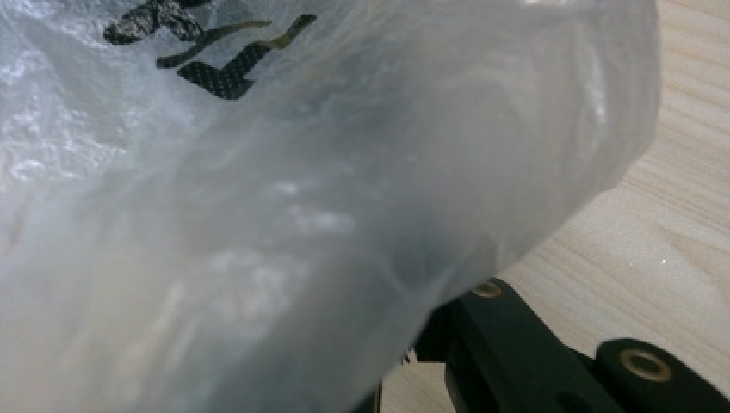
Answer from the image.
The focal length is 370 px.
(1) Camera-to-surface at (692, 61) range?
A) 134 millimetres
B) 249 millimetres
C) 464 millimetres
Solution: A)
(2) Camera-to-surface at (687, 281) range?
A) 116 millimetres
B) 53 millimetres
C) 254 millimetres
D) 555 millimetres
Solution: A)
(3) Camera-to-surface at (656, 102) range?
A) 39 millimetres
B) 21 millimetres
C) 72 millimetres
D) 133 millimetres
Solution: D)
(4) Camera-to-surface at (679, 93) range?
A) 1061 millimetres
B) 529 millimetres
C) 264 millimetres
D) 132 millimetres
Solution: D)
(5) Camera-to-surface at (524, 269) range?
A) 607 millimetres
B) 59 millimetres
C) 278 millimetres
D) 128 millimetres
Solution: D)
